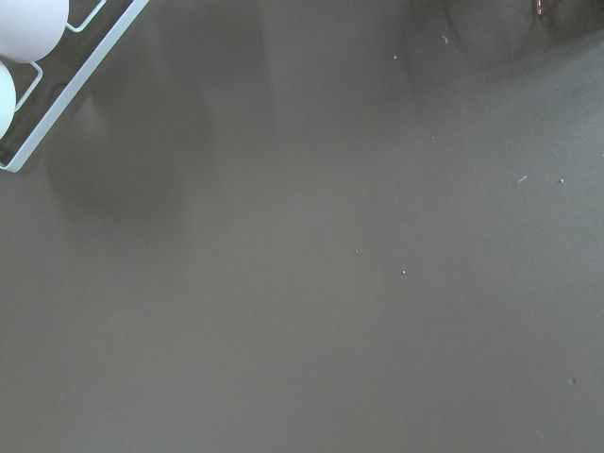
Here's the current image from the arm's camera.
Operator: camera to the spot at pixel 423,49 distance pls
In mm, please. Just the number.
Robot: 378
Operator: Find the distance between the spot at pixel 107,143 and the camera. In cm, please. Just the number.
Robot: 37.6
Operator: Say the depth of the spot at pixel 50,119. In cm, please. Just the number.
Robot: 37.4
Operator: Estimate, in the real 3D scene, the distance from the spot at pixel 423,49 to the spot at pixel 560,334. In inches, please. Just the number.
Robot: 10.4
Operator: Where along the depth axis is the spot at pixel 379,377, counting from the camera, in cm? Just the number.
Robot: 35.8
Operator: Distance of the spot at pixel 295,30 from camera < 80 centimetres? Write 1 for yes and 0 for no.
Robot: 1
